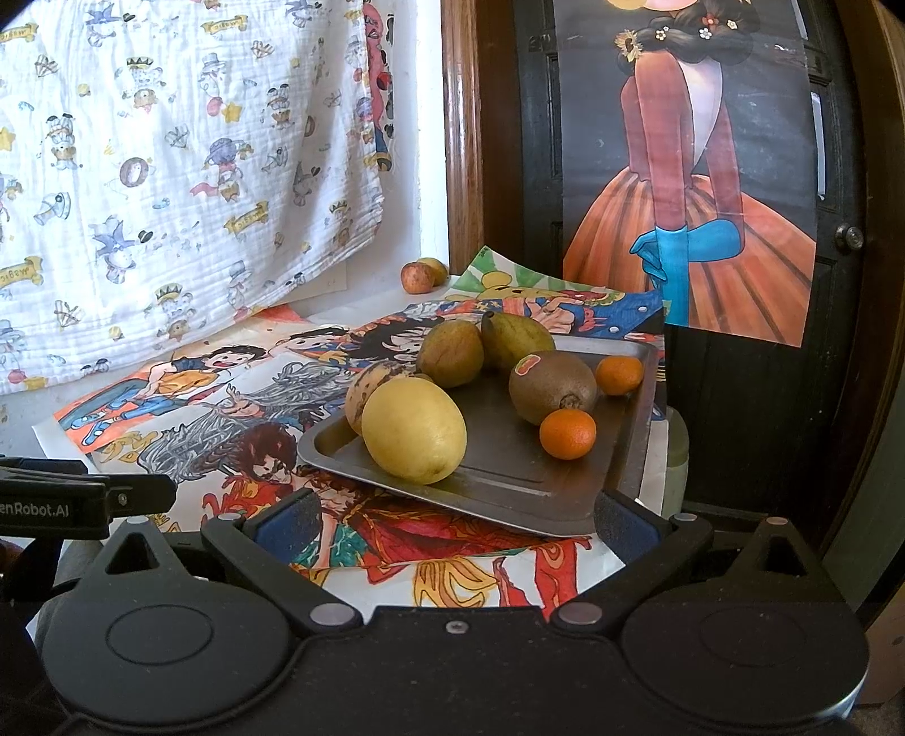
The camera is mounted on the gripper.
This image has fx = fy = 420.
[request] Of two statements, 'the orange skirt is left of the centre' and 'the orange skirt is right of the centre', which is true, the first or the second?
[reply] the second
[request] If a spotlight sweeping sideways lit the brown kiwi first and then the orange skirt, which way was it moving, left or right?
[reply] right
